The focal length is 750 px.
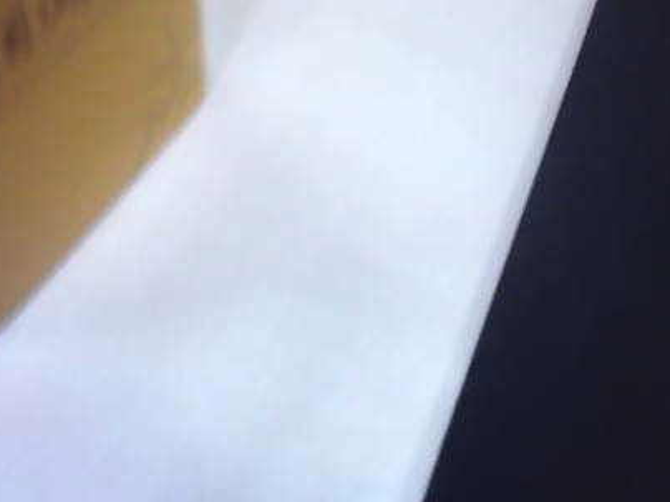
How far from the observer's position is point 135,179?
163 millimetres

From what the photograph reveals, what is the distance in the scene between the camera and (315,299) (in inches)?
5.96

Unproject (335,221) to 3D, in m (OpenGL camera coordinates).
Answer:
(0.000, 0.006, -0.162)

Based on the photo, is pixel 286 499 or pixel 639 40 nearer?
pixel 286 499

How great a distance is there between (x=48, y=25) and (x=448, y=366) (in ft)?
0.302

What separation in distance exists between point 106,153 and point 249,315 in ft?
0.139

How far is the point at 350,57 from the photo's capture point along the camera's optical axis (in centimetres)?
18.9

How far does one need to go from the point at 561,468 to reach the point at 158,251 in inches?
3.46

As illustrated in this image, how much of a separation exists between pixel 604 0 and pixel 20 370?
17.1 centimetres

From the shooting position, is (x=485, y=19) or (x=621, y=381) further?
(x=485, y=19)

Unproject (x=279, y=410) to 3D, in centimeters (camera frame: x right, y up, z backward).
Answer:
(-1.0, -2.9, -13.9)

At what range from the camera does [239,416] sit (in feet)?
0.451

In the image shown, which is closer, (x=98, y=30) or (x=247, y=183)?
(x=98, y=30)

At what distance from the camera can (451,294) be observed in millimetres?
155

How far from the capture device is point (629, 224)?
0.540 ft

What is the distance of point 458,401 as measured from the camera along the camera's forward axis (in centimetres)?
14.0

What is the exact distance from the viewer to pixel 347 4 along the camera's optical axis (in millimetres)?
199

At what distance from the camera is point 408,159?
173 millimetres

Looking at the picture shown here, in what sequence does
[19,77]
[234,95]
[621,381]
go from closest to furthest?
[19,77] → [621,381] → [234,95]

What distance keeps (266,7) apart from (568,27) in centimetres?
8.0

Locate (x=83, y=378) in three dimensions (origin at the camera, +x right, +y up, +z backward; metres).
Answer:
(-0.046, -0.023, -0.139)

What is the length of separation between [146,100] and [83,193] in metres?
0.023

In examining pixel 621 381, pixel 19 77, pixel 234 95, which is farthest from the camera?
pixel 234 95
